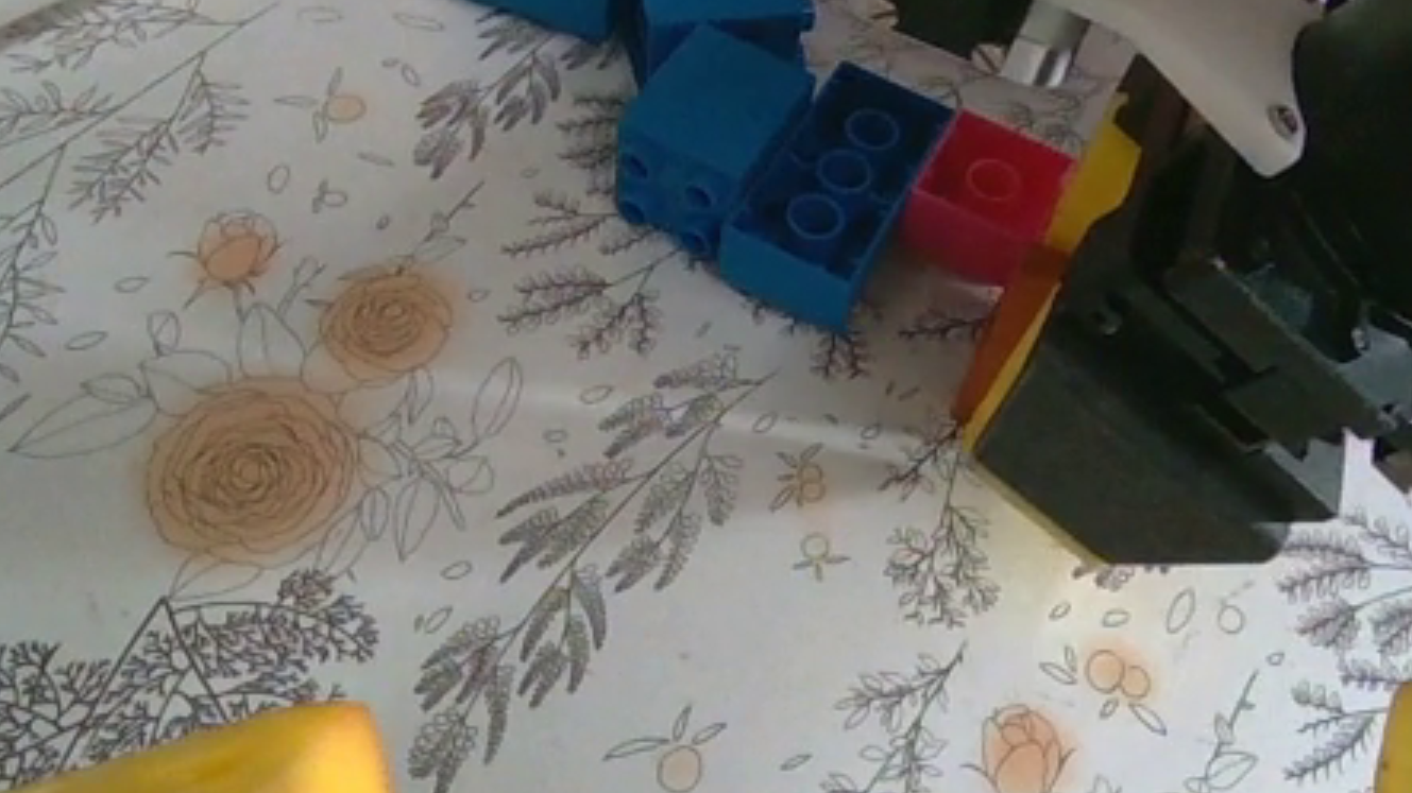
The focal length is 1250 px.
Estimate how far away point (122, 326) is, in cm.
25.9
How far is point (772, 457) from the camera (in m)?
0.268
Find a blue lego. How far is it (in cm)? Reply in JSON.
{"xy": [801, 243], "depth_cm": 27.7}
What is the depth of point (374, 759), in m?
0.093
